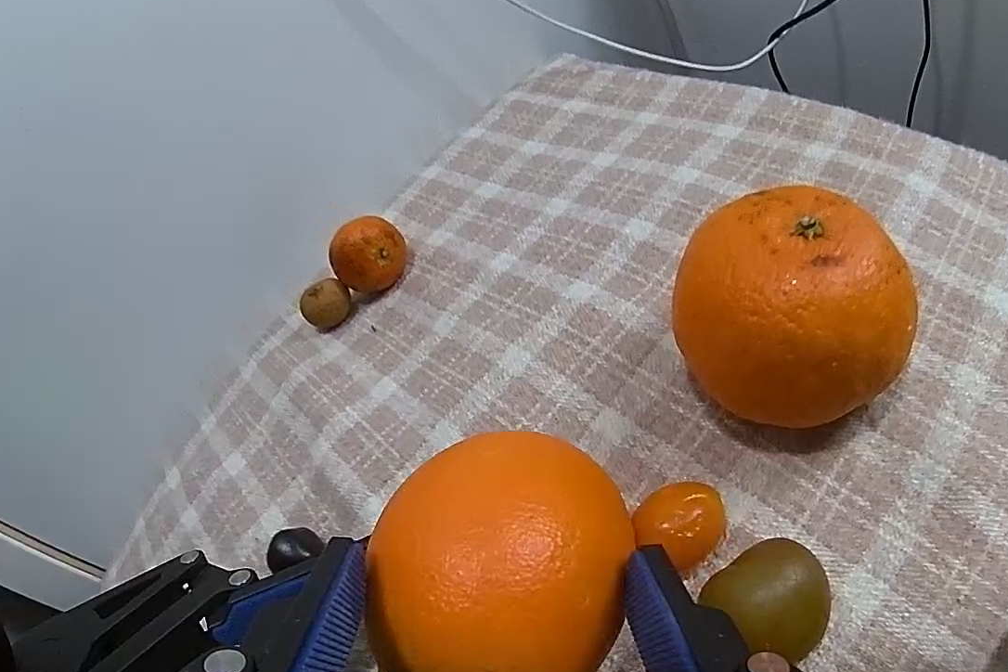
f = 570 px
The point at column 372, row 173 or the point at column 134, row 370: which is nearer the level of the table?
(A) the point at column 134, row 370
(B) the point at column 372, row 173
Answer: (B)
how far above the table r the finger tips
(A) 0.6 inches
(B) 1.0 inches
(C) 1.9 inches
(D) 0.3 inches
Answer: (C)
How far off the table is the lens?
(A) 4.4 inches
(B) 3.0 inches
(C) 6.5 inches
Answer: (C)
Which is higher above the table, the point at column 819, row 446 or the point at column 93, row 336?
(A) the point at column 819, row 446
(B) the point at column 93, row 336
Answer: (B)
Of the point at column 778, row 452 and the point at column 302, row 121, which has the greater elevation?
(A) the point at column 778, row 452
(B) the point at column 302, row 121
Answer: (B)
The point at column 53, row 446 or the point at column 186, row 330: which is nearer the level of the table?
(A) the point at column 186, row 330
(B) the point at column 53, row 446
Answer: (A)
